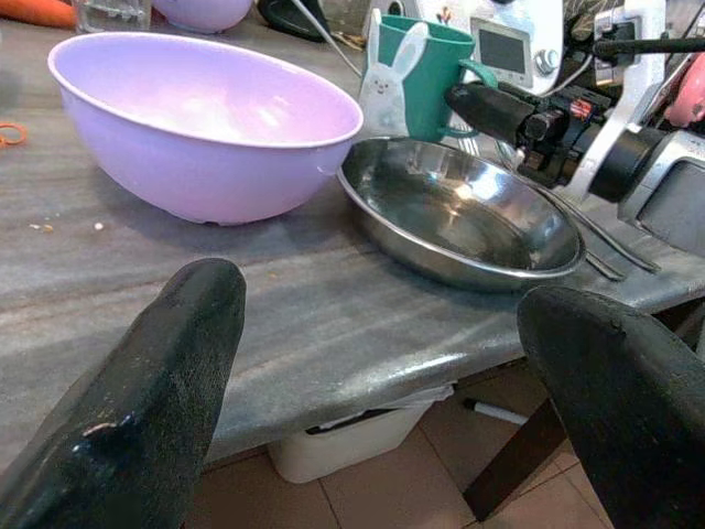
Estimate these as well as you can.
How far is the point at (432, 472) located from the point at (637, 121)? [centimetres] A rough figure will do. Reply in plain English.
The Euclidean distance from the point at (432, 472) to the point at (637, 121) measures 86cm.
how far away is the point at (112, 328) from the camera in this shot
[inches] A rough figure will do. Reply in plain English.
In this image, the depth of the point at (112, 328) is roughly 7in.
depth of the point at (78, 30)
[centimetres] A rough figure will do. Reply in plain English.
Measured from the camera, the point at (78, 30) is 41cm away.
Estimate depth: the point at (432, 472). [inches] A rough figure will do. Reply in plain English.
The camera is separated from the point at (432, 472) by 37in.
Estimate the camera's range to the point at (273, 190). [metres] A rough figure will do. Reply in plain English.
The estimated depth of the point at (273, 190) from the camera is 0.20m.
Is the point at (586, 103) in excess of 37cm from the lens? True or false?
false
